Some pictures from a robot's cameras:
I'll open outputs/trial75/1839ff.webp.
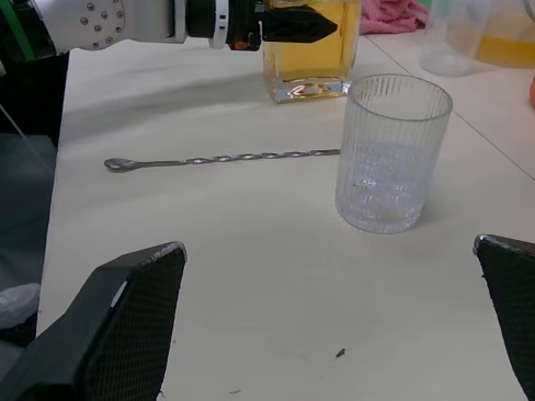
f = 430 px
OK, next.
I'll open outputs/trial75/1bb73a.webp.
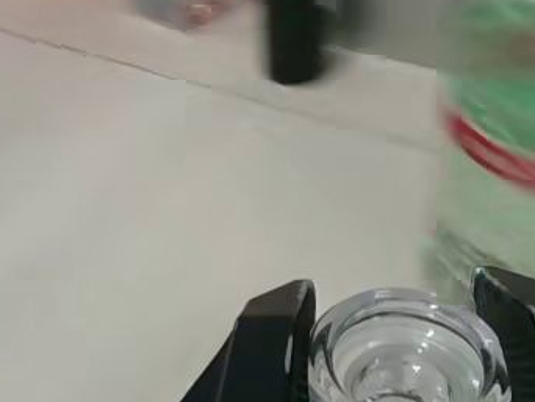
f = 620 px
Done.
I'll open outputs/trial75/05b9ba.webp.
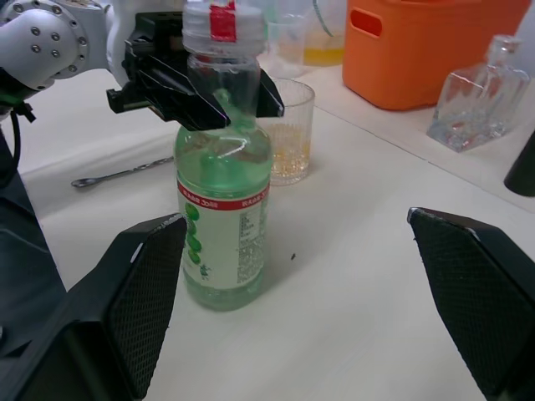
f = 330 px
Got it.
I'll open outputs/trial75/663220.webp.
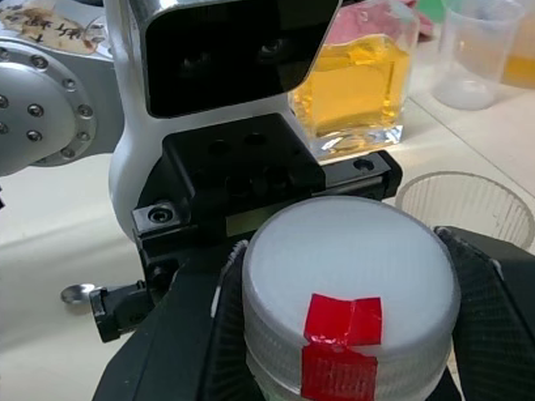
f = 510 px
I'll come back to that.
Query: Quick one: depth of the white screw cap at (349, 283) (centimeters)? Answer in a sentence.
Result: In camera coordinates, the white screw cap at (349, 283) has a depth of 8.1 cm.
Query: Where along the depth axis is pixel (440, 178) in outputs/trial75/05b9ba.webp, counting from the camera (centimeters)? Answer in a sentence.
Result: Pixel (440, 178) in outputs/trial75/05b9ba.webp appears at a camera distance of 37.4 cm.
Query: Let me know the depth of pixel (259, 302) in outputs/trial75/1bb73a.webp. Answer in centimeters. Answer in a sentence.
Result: The picture puts pixel (259, 302) in outputs/trial75/1bb73a.webp at a depth of 8.6 cm.
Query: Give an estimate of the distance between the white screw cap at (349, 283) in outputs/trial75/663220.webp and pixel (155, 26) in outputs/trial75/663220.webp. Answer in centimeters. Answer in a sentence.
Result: The white screw cap at (349, 283) in outputs/trial75/663220.webp and pixel (155, 26) in outputs/trial75/663220.webp sit about 5.4 cm from each other.
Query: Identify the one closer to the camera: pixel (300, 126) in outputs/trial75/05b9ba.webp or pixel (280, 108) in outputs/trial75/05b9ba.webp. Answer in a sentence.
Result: Between pixel (300, 126) in outputs/trial75/05b9ba.webp and pixel (280, 108) in outputs/trial75/05b9ba.webp, the one more in the foreground is pixel (280, 108) in outputs/trial75/05b9ba.webp.
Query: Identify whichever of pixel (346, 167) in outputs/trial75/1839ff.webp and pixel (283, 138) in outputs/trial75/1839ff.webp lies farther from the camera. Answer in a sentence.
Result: Measured from the camera, the farther of pixel (346, 167) in outputs/trial75/1839ff.webp and pixel (283, 138) in outputs/trial75/1839ff.webp is pixel (283, 138) in outputs/trial75/1839ff.webp.
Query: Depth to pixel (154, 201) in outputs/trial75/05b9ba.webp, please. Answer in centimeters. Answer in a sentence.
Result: Seen from the camera, pixel (154, 201) in outputs/trial75/05b9ba.webp lies at a depth of 33.2 cm.
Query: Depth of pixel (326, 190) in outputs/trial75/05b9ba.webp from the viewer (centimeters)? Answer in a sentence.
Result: In camera coordinates, pixel (326, 190) in outputs/trial75/05b9ba.webp has a depth of 35.5 cm.
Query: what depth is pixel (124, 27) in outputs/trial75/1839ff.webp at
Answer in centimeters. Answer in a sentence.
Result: From the lens, pixel (124, 27) in outputs/trial75/1839ff.webp is about 38.1 cm away.
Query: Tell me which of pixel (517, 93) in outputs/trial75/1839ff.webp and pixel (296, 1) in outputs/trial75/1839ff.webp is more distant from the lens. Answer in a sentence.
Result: As for pixel (517, 93) in outputs/trial75/1839ff.webp and pixel (296, 1) in outputs/trial75/1839ff.webp, the farther away is pixel (517, 93) in outputs/trial75/1839ff.webp.
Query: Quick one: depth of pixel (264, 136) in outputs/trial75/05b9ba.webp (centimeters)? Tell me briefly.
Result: The depth of pixel (264, 136) in outputs/trial75/05b9ba.webp is 18.5 cm.
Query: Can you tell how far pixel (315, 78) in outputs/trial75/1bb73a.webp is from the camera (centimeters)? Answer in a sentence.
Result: Pixel (315, 78) in outputs/trial75/1bb73a.webp lies at roughly 35.8 cm from the camera.
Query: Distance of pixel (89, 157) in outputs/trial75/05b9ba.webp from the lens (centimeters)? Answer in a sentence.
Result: The distance between the camera and pixel (89, 157) in outputs/trial75/05b9ba.webp comes out to 39.1 cm.
